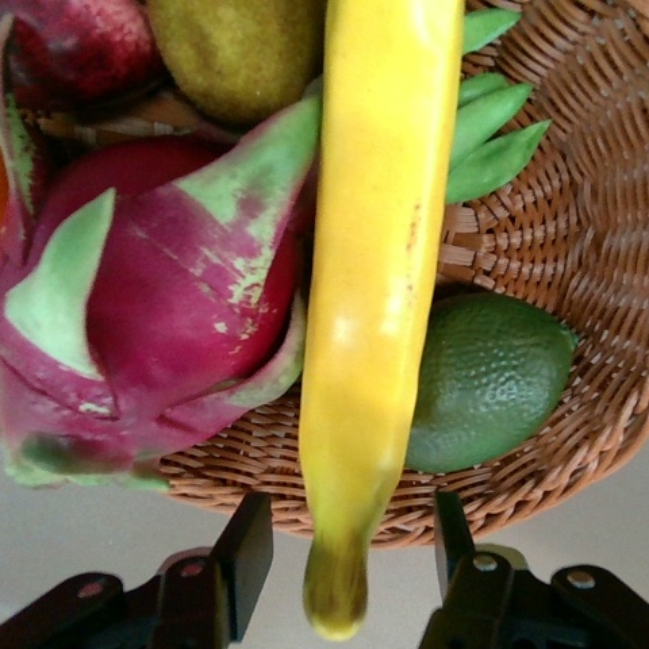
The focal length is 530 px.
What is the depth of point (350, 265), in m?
0.15
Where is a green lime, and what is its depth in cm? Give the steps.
Position in the image: (498, 352)
Edges: (479, 463), (508, 296)
Size in pixels = √((508 - 479)² + (463 - 296)²) = 169 px
Real size ≈ 6.4 cm
Depth = focal length · real size / size in pixels = 530 · 6.4 / 169 = 20.1 cm
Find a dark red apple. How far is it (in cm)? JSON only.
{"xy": [80, 53], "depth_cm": 16.0}
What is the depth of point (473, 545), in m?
0.12
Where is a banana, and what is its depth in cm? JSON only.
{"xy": [392, 50], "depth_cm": 13.6}
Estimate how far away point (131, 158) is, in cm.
15.7
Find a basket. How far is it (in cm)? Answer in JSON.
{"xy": [615, 233], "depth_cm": 20.2}
